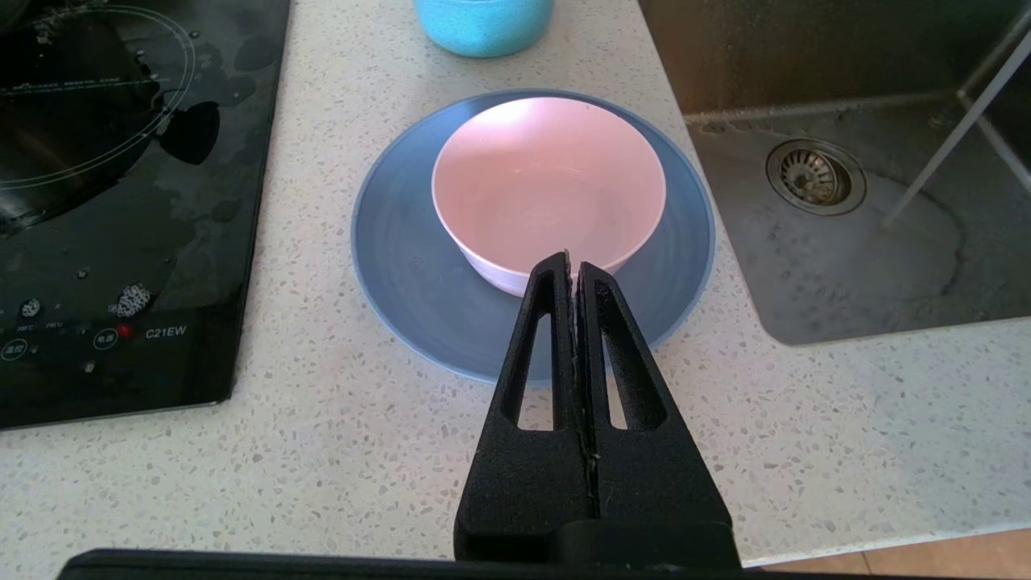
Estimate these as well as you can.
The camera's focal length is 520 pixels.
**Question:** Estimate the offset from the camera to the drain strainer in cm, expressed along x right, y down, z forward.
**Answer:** [34.3, -14.2, 60.1]

